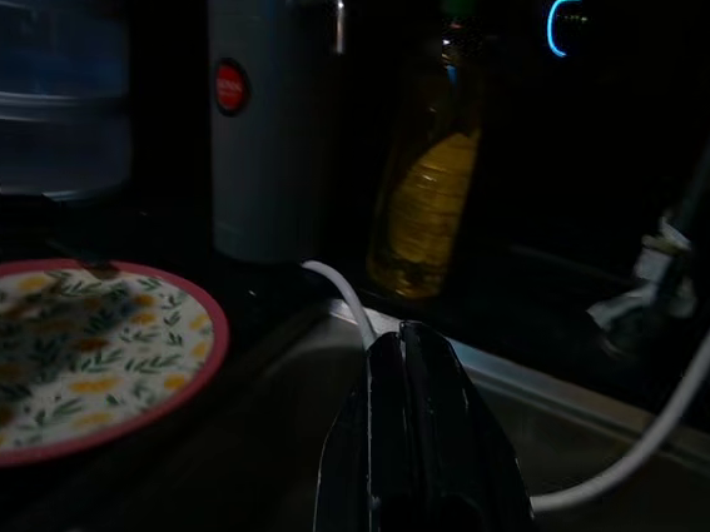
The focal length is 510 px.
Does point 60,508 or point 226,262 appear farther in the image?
point 226,262

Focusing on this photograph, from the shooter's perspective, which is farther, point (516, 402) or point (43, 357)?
point (516, 402)

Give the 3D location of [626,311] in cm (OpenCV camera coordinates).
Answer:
(20.2, 3.3, 37.2)

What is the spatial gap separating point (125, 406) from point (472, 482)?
25.0 cm

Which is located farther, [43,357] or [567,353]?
[567,353]

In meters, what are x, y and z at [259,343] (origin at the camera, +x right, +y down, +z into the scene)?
(-0.071, 0.057, 0.379)

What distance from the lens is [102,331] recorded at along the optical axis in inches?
12.99

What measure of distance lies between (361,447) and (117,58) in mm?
559

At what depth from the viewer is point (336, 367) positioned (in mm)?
419

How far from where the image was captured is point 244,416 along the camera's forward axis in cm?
36.0

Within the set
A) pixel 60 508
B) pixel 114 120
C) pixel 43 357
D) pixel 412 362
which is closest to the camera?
pixel 412 362

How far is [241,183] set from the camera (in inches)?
17.00

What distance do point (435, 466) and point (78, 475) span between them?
25.7 centimetres

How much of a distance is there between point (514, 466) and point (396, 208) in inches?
15.39

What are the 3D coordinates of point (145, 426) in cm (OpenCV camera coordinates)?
(-10.7, 8.2, 25.9)

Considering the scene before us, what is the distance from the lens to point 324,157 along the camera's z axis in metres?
0.438

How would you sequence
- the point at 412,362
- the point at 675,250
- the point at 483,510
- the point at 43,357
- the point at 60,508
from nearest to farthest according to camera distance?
the point at 483,510
the point at 412,362
the point at 60,508
the point at 43,357
the point at 675,250

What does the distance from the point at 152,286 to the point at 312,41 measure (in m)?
0.220

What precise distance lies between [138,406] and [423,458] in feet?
0.789

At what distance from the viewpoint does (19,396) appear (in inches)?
10.53

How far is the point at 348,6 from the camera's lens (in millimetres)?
302

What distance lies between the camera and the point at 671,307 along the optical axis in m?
0.346

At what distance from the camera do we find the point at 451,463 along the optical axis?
0.068 metres
